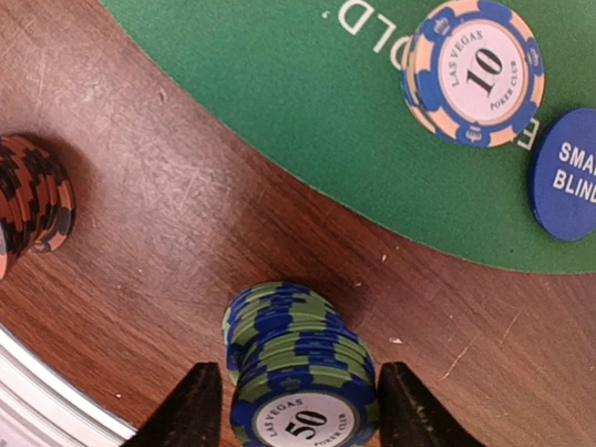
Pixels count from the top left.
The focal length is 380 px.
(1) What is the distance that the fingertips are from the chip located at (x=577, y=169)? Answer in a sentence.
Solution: The distance separating the chip located at (x=577, y=169) from the fingertips is 116 mm.
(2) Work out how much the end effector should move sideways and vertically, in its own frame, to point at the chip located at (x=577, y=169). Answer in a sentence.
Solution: To center the chip located at (x=577, y=169) on the tool axis, the gripper moves 98 mm to the right and 49 mm up.
